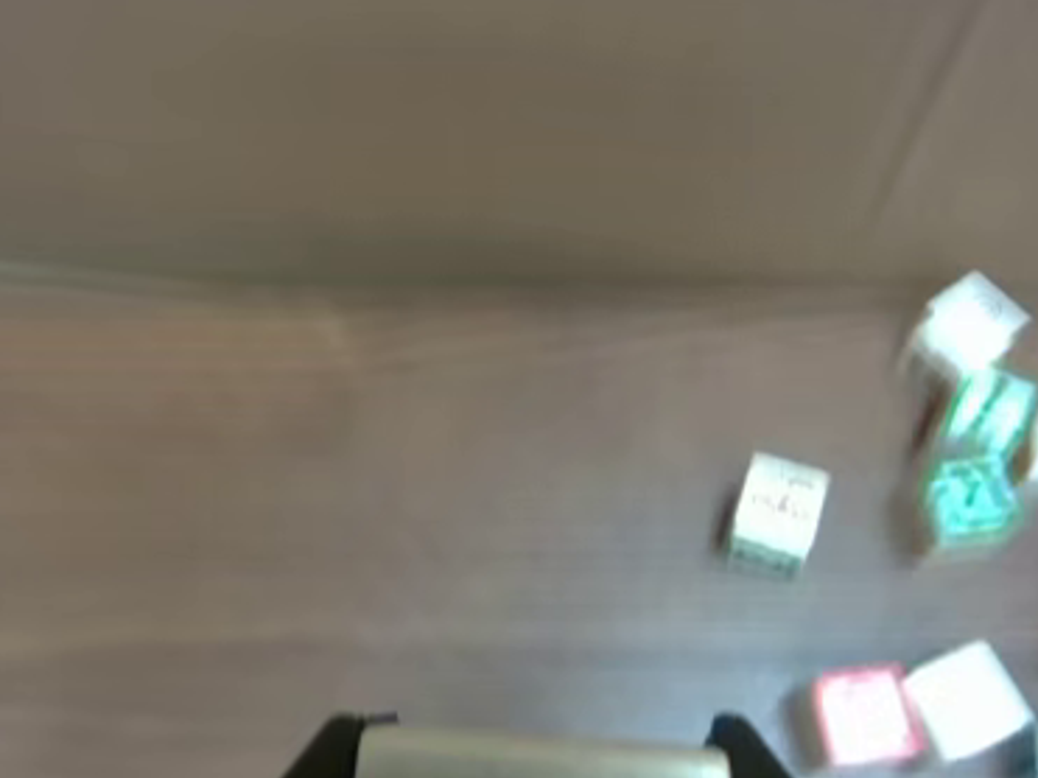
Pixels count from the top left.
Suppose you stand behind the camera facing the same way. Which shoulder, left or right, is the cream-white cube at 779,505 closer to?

right

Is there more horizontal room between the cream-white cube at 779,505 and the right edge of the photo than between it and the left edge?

no

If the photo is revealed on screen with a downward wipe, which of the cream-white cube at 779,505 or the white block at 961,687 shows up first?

the cream-white cube

